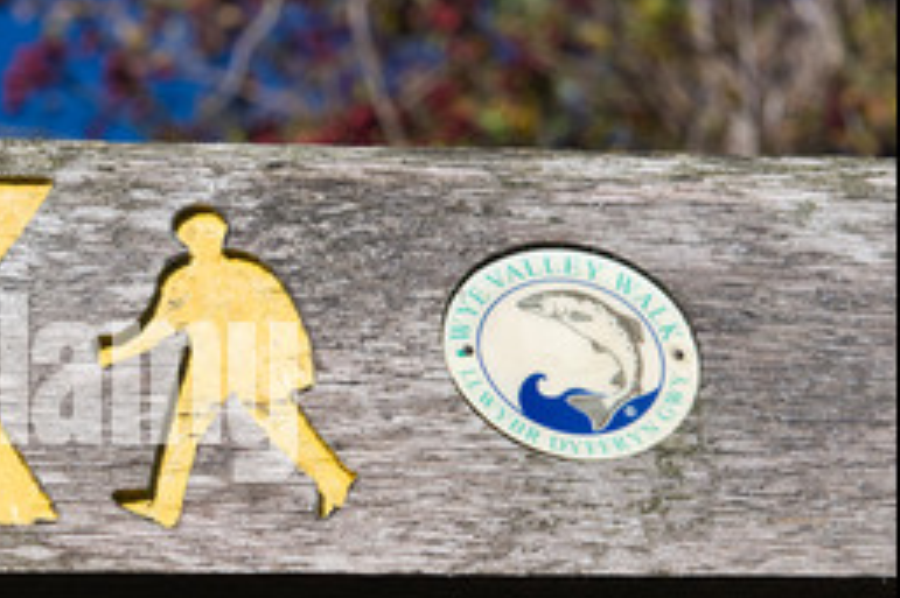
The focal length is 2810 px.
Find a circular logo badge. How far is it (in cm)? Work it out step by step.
Position in the image: (572, 354)
Endpoints: (446, 309), (695, 400)
Span in the image = sqrt((695 - 446)**2 + (400 - 309)**2) = 265 px
Actual span ~ 7.6 cm
Depth = focal length * actual span / span in the image = 2810 * 7.6 / 265 = 80.6 cm
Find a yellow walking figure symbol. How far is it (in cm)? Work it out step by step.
Position in the image: (229, 365)
Endpoints: (194, 208), (323, 515)
Span in the image = sqrt((323 - 194)**2 + (515 - 208)**2) = 333 px
Actual span ~ 9.5 cm
Depth = focal length * actual span / span in the image = 2810 * 9.5 / 333 = 80.2 cm
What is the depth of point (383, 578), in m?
0.775
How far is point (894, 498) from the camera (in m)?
0.812
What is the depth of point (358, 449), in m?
0.788
